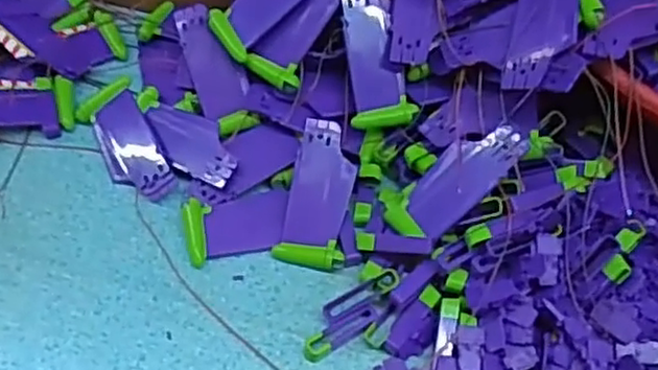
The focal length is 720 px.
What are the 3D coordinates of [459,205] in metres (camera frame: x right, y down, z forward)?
(0.076, 0.012, 0.420)

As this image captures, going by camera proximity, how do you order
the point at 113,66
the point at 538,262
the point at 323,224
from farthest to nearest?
the point at 113,66
the point at 323,224
the point at 538,262

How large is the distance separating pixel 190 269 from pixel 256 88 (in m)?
0.122

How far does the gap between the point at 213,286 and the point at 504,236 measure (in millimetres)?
171

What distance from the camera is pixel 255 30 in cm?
45.8

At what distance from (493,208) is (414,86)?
0.095 metres

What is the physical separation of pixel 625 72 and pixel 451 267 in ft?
0.469

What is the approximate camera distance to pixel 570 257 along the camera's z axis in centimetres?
39.8

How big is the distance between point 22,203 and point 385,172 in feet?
0.742

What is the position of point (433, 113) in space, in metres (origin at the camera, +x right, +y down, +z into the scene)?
(0.065, -0.044, 0.445)

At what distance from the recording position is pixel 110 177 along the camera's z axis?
1.526 feet

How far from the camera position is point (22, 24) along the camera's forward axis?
1.622 feet

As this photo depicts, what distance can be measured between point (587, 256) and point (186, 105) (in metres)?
0.265

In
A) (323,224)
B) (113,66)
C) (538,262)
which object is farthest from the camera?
(113,66)

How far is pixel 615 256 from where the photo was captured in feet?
1.309

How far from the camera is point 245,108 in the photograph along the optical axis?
462 millimetres

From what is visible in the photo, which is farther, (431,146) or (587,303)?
(431,146)

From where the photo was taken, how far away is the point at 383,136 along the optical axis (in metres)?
0.457

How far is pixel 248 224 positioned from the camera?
442 millimetres

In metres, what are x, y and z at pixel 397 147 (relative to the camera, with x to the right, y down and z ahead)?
(0.043, -0.023, 0.451)

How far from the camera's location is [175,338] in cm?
40.7

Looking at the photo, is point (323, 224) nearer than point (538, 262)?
No
